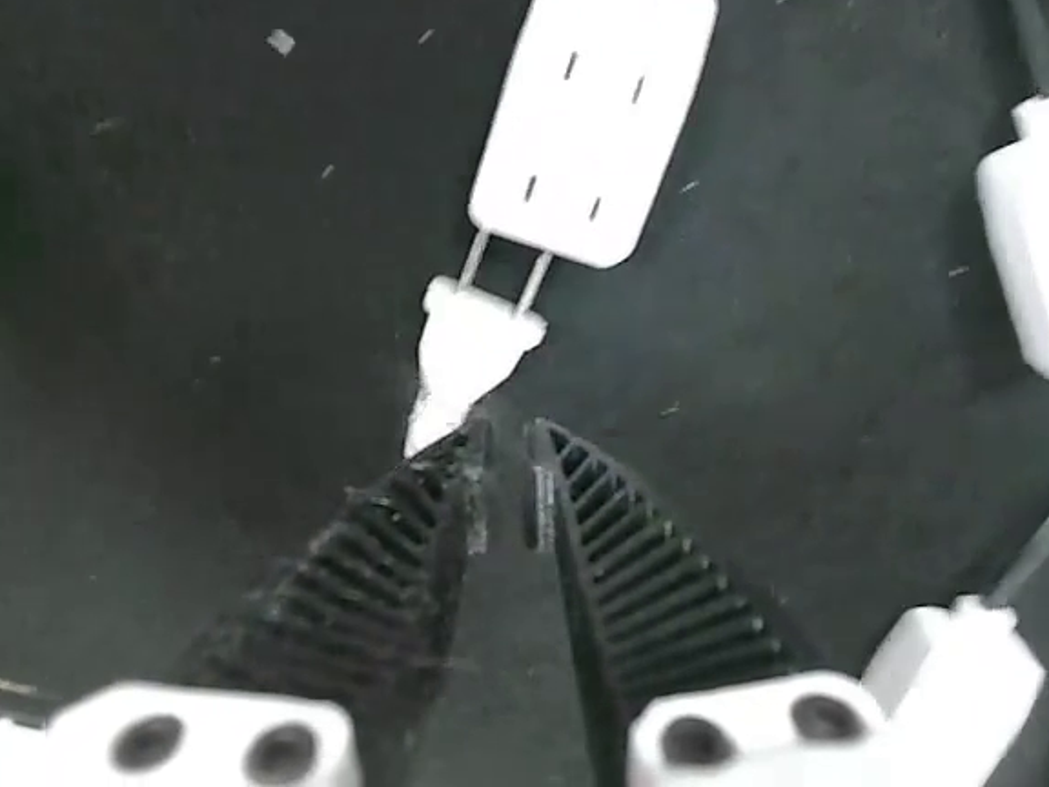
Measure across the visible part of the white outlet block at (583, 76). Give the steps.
Physical size ≈ 3.0 cm
Edges: (515, 53), (685, 112)
Apparent size = √((685 - 515)² + (112 - 53)²) = 180 px
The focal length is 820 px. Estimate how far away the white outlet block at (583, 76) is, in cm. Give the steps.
Depth = focal length × physical size / apparent size = 820 × 3.0 / 180 = 13.7 cm
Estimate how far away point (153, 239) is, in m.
0.166
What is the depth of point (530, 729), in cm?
22.3
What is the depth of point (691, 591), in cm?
9.4
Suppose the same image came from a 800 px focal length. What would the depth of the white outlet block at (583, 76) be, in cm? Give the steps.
Depth = focal length × physical size / apparent size = 800 × 3.0 / 180 = 13.3 cm
